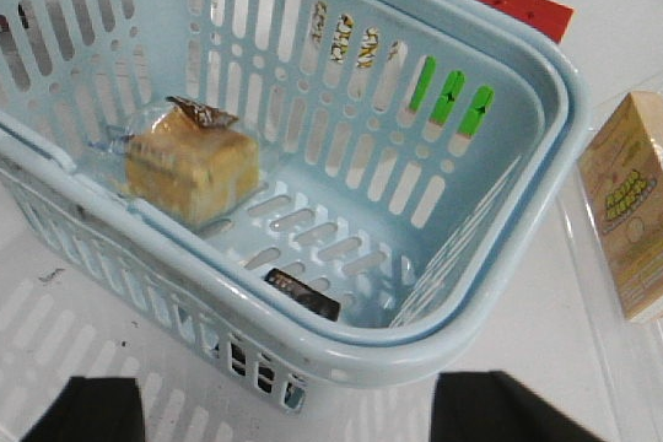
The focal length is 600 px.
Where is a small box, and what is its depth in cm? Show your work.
Pixel: (624, 166)
Opposite edges: (624, 97), (624, 316)
Apparent span = 316 - 97 = 219 px
Actual span: about 16.7 cm
Distance = focal length * actual span / apparent span = 600 * 16.7 / 219 = 45.8 cm
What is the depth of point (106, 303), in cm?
42.1
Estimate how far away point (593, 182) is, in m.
0.499
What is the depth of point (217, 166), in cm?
40.9
